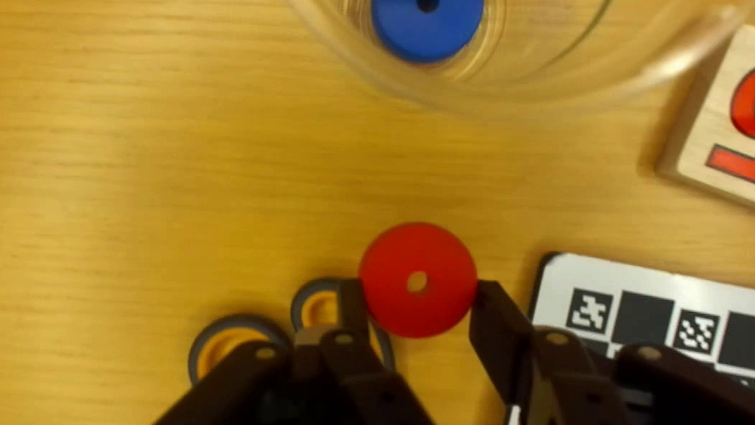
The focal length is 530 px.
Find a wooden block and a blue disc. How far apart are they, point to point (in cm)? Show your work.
Wooden block: at (722, 150), depth ≈ 18.1 cm
Blue disc: at (428, 11), depth ≈ 17.3 cm
Gap in the image plane ≈ 11.1 cm
Depth gap = 18.1 − 17.3 = 0.8 cm
Total distance = √(gap in the image plane² + depth gap²) = √(11.1² + 0.8²) = 11.1 cm
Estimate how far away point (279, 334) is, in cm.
19.5
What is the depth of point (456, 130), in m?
0.192
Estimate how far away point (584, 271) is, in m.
0.194
